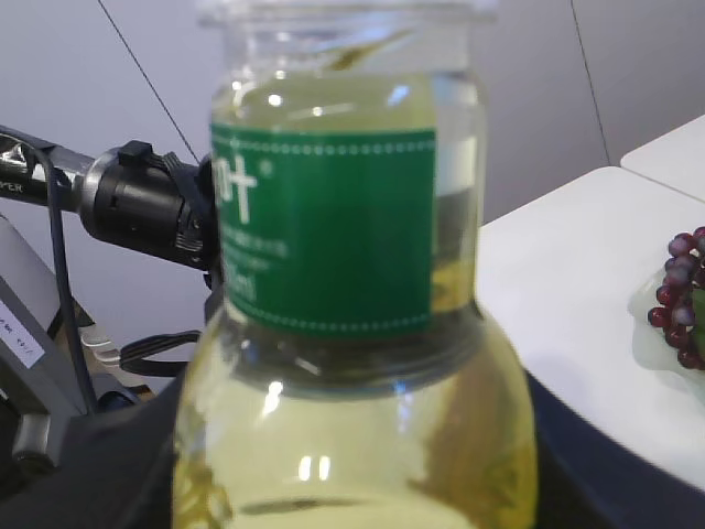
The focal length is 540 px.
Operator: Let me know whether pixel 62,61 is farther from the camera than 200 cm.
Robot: no
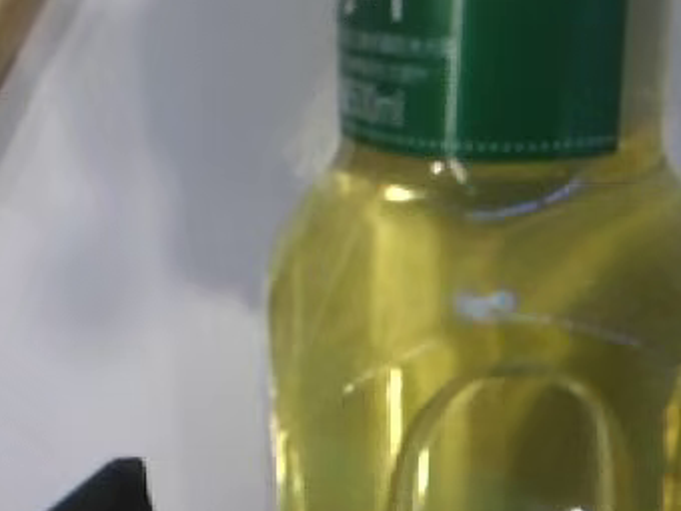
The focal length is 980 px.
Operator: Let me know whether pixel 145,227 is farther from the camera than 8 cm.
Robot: yes
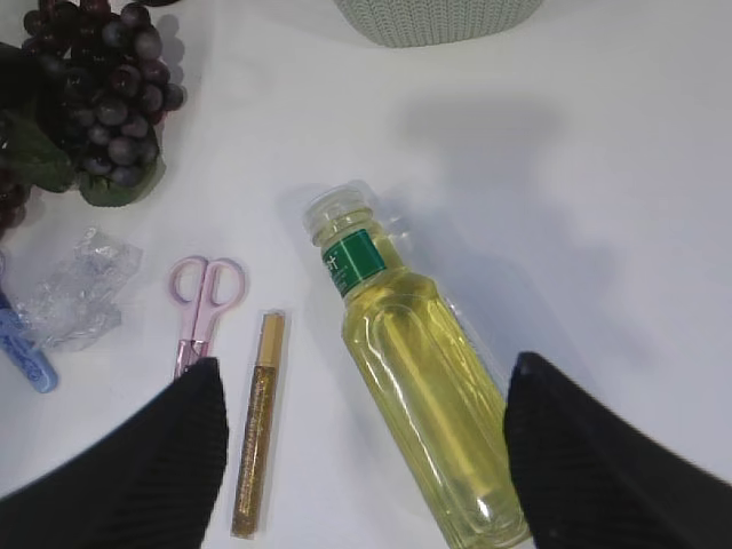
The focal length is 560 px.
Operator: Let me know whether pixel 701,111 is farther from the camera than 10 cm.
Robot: yes
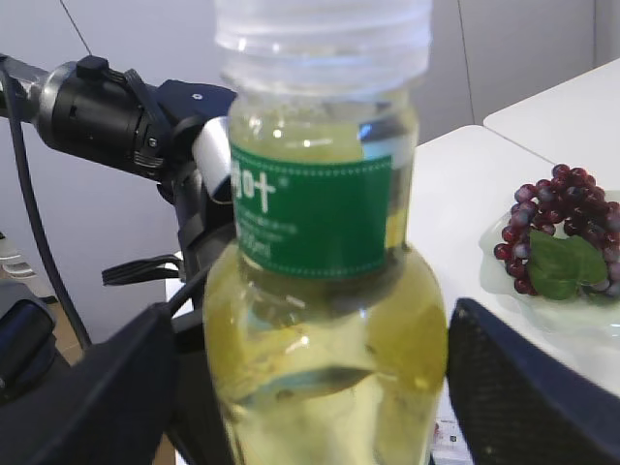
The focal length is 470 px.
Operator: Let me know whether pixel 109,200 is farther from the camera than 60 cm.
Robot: yes
